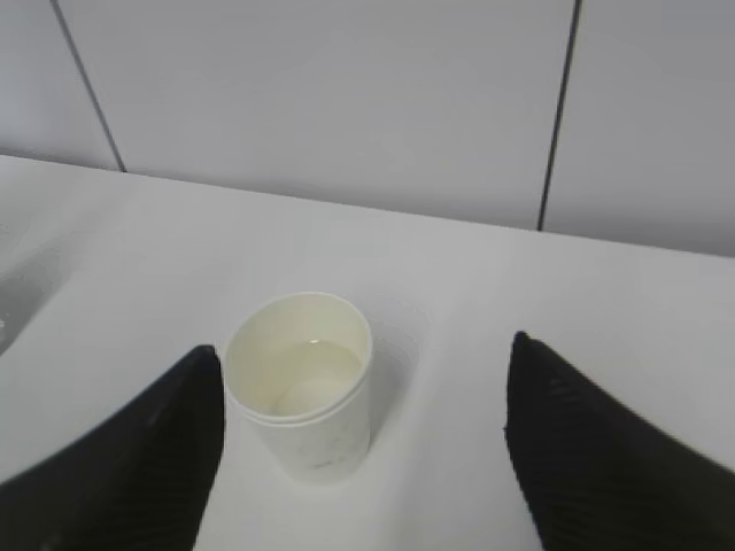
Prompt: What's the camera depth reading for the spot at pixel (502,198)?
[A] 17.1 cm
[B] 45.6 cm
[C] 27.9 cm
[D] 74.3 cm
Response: [B]

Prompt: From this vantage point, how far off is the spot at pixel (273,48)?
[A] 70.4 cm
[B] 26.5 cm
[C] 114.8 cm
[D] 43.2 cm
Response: [D]

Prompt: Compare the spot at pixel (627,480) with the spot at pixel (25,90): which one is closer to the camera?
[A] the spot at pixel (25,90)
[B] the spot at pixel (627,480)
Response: [B]

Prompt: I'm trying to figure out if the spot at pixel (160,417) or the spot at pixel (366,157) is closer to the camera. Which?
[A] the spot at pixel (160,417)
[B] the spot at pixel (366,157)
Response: [A]

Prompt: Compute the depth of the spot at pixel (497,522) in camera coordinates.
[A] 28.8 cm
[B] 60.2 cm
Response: [A]

